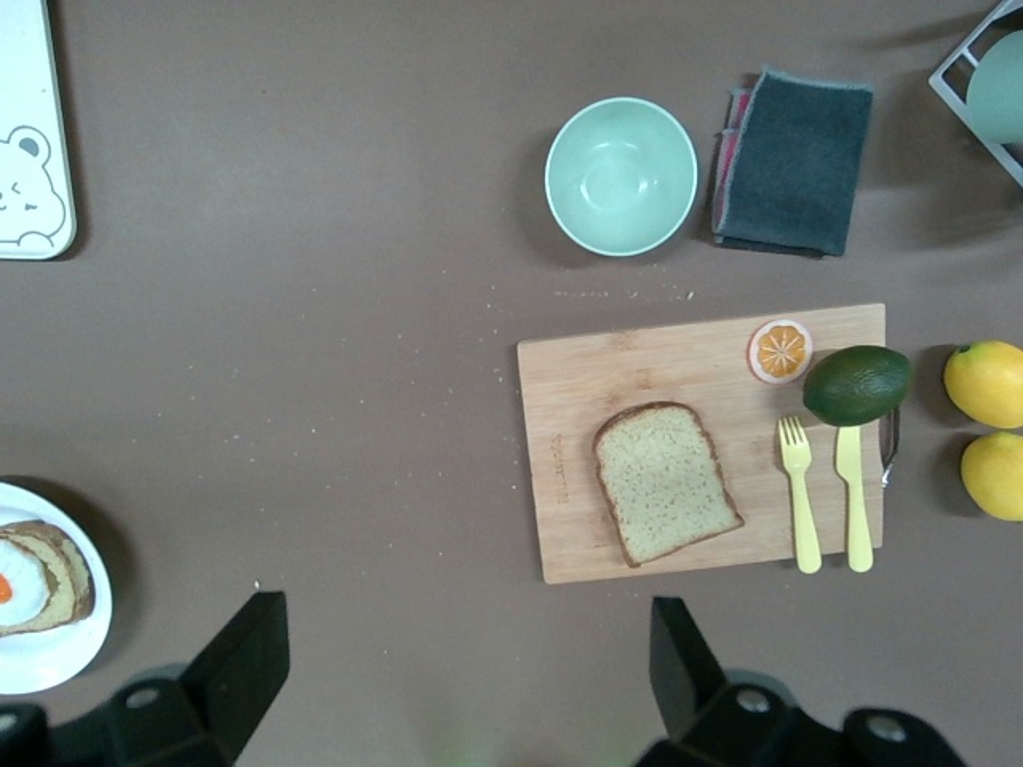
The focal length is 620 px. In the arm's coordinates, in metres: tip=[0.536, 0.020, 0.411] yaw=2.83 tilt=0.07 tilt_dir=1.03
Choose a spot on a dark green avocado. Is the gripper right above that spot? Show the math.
Dark green avocado: at (855, 384)
Going straight down, the gripper lands at: (506, 369)
Offset right in the picture ≈ 0.285 m
Offset up in the picture ≈ -0.004 m
Picture right, in the arm's axes = (cos(yaw), sin(yaw)) = (cos(2.83), sin(2.83)) = (-0.952, 0.307)
Picture up, in the arm's axes = (-sin(yaw), cos(yaw)) = (-0.307, -0.952)
Move = offset right × picture right + offset up × picture up = 0.285 × (-0.952, 0.307) + (-0.004) × (-0.307, -0.952) = (-0.270, 0.091) m
New position = tip + move = (0.536, 0.020) + (-0.270, 0.091) = (0.266, 0.111) m
Length of the move = √((-0.270)² + 0.091²) = 0.285 m
Lined up (within 0.02 m)? 0.285 ≥ 0.02, so no
